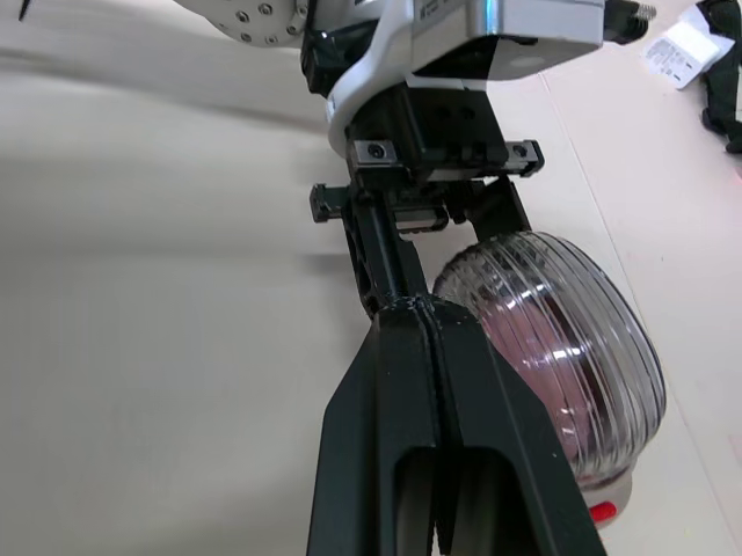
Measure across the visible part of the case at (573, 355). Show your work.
Real span ≈ 6.9 cm
Endpoints: (488, 241), (643, 447)
Apparent span = √((643 - 488)² + (447 - 241)²) = 258 px
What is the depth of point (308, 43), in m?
0.17
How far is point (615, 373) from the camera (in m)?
0.11
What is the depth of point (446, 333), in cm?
7.4
